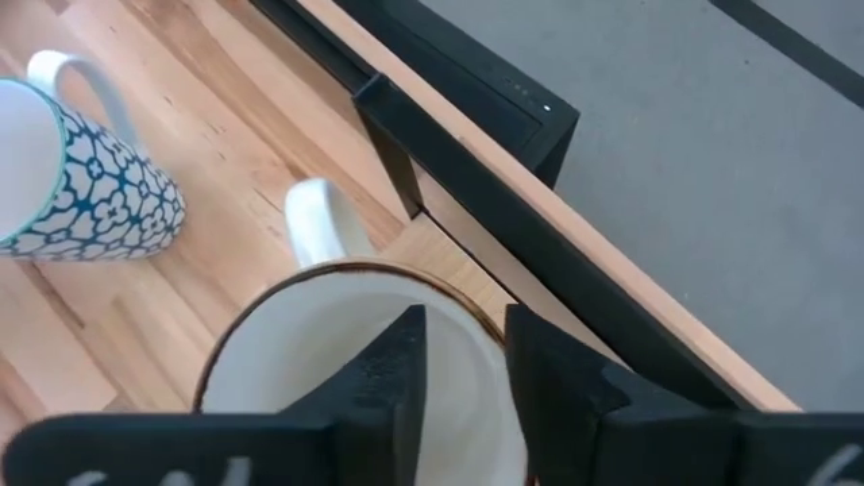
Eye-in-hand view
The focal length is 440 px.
Looking at the fingertips, which is closer: the white handle near x=49, y=61 or the blue-patterned white mug near x=91, y=201?
The blue-patterned white mug

